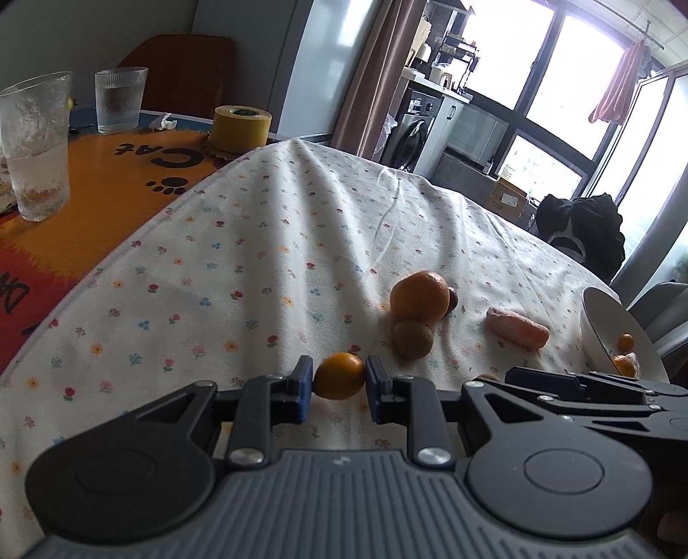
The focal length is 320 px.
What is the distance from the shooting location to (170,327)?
16.8cm

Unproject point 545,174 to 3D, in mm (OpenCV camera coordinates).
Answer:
(1804, -988, 2275)

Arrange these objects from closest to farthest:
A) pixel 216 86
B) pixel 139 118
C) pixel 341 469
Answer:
pixel 341 469
pixel 139 118
pixel 216 86

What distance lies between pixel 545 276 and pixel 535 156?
8.509 feet

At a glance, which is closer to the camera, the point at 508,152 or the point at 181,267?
the point at 181,267

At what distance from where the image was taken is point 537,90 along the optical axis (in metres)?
1.929

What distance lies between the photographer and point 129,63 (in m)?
0.689

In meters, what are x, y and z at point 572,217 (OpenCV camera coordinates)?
(0.934, -0.278, 1.020)

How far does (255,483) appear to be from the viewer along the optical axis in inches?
1.99

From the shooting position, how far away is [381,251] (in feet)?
0.972

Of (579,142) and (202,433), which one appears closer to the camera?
(202,433)

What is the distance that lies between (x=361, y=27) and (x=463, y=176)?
2029mm

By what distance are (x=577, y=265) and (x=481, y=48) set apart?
2.674 metres

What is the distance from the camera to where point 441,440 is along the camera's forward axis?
6.5cm

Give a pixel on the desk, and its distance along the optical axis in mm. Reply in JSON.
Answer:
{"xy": [267, 240], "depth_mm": 237}

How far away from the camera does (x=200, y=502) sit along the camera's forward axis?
43 mm

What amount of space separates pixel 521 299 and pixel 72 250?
0.433 meters

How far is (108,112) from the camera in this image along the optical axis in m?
0.328
